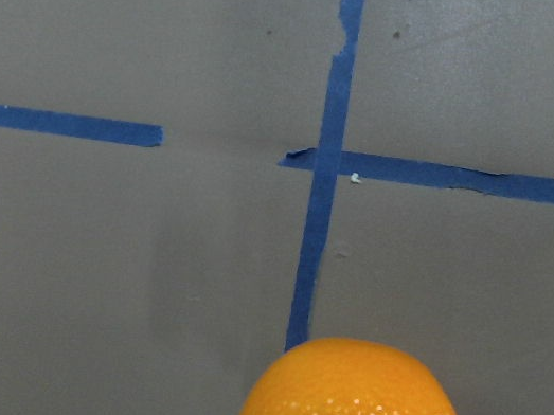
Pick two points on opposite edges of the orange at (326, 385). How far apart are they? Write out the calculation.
Physical size ≈ 6.1 cm
Endpoints: (254, 385), (440, 385)
Size in pixels = 440 - 254 = 186 px
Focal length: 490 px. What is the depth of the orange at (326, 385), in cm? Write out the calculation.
Depth = focal length * physical size / size in pixels = 490 * 6.1 / 186 = 16.1 cm
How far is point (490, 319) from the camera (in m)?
0.190
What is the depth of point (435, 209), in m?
0.197
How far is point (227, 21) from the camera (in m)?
0.216
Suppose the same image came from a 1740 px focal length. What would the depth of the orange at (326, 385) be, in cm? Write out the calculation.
Depth = focal length * physical size / size in pixels = 1740 * 6.1 / 186 = 57.1 cm
